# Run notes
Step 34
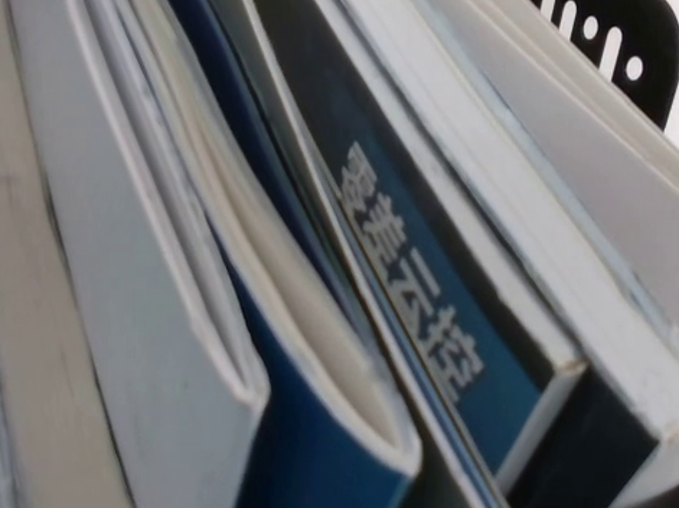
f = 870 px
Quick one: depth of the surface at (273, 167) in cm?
about 12.7 cm
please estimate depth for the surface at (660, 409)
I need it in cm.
about 10.6 cm
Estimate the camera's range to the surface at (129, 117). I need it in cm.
about 13.5 cm
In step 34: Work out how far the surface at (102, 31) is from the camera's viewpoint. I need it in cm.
about 15.0 cm
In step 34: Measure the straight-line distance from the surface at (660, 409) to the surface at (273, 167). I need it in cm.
about 6.2 cm
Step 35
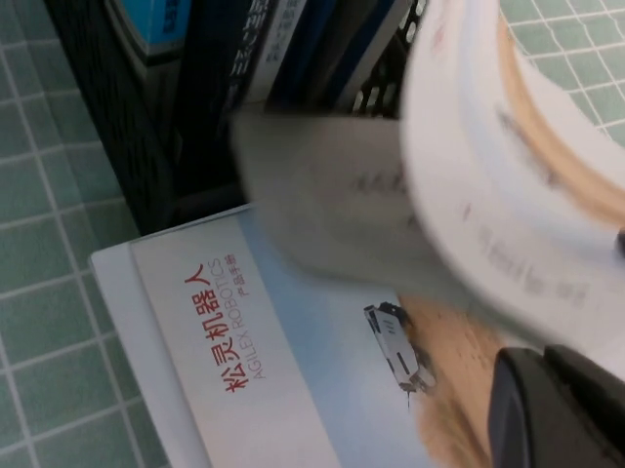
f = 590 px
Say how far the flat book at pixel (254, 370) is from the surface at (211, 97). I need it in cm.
about 13.6 cm
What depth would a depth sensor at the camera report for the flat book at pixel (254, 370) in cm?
about 29.8 cm
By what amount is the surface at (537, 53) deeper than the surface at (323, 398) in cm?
about 27.0 cm
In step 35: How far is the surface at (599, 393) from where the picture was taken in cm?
about 9.4 cm
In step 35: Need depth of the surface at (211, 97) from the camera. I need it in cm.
about 28.7 cm
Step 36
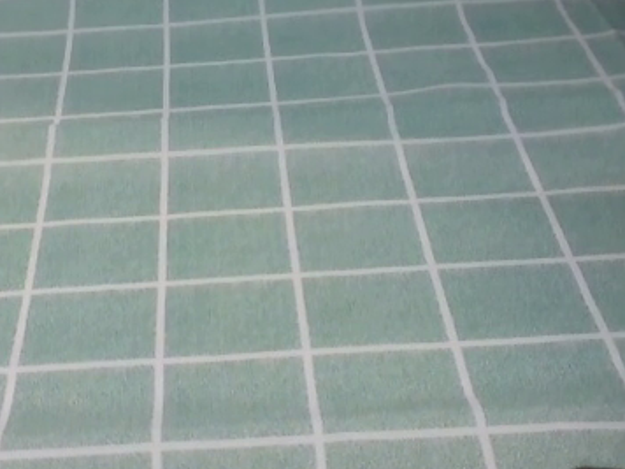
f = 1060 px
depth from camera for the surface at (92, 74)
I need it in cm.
about 48.9 cm
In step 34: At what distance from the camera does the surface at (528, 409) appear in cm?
about 11.4 cm
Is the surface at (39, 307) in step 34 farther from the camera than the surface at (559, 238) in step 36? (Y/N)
N
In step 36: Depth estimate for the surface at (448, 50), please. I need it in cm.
about 50.6 cm
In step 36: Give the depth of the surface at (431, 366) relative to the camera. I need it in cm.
about 34.4 cm
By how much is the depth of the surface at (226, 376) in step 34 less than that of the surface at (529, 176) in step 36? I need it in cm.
32.8 cm
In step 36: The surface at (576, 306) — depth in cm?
about 36.6 cm
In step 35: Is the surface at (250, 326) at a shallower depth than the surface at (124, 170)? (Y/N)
Y
